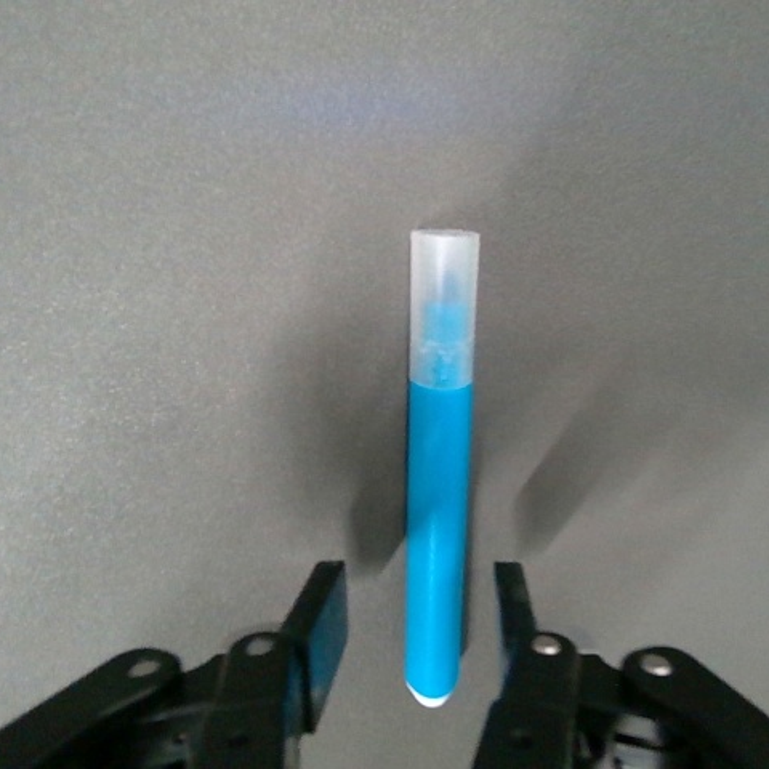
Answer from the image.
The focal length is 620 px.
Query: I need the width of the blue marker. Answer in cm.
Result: 1.6 cm.
